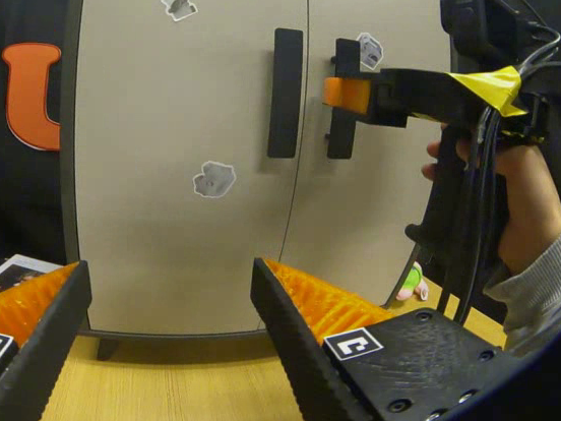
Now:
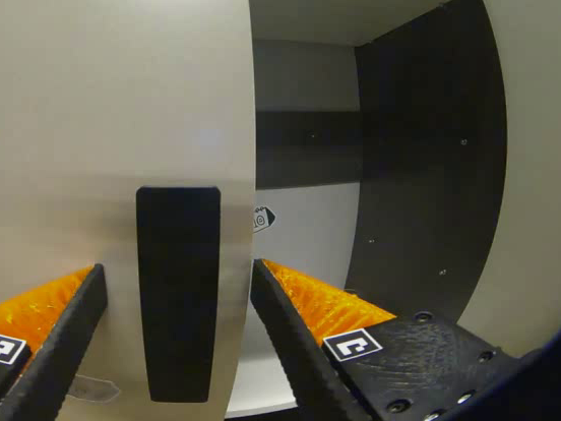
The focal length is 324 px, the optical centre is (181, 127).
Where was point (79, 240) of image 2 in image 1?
[235, 62]
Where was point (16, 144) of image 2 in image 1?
[209, 17]
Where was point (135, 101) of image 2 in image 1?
[262, 5]
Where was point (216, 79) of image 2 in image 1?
[293, 2]
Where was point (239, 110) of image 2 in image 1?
[301, 15]
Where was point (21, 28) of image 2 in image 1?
out of view
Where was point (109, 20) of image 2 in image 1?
out of view
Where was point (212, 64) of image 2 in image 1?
out of view
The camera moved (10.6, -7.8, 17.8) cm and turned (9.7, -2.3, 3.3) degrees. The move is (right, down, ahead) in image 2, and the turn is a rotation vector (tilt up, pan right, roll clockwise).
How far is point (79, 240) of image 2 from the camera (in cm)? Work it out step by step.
Same point in image 1: (235, 62)
Lens distortion: too large to triangulate
Depth by eye ≈ 12.9 cm
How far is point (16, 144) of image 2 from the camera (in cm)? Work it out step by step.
Same point in image 1: (209, 17)
Lens distortion: too large to triangulate
Depth by eye ≈ 13.0 cm
